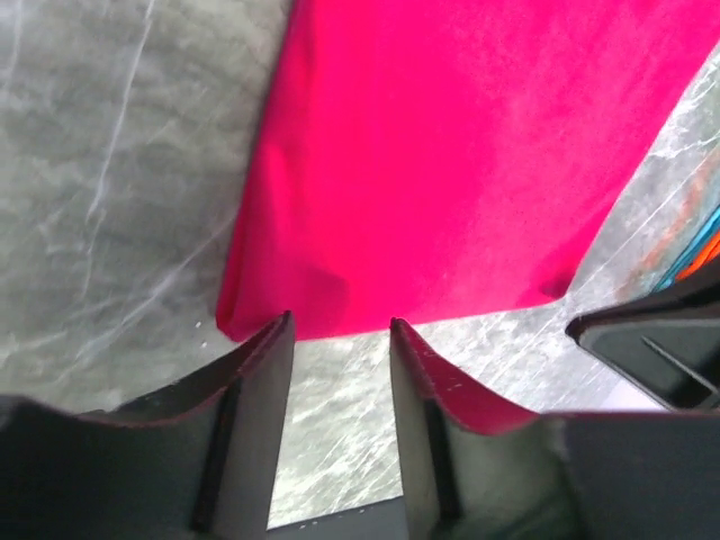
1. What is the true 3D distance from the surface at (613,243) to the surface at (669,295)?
~0.125 m
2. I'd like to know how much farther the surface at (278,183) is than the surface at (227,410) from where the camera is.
Just about 0.066 m.
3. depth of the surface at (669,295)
0.251 m.
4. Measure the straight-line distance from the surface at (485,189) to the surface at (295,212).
It's about 0.099 m.
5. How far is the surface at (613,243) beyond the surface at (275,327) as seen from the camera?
Estimated 0.237 m.
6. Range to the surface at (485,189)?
Roughly 0.206 m.
